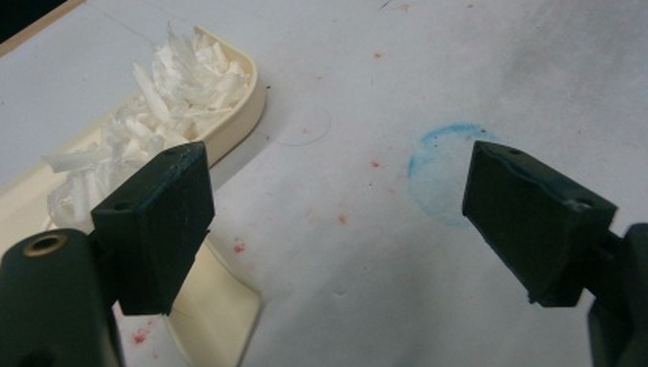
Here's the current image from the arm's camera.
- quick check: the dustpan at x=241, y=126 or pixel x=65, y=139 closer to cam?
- the dustpan at x=241, y=126
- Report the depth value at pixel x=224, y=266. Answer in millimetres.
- around 141 mm
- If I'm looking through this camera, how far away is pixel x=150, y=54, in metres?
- around 0.247 m
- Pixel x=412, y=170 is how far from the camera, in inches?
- around 5.7 in
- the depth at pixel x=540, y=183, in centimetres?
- around 7.4 cm
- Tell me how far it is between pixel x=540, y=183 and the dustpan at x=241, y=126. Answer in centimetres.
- around 13.2 cm
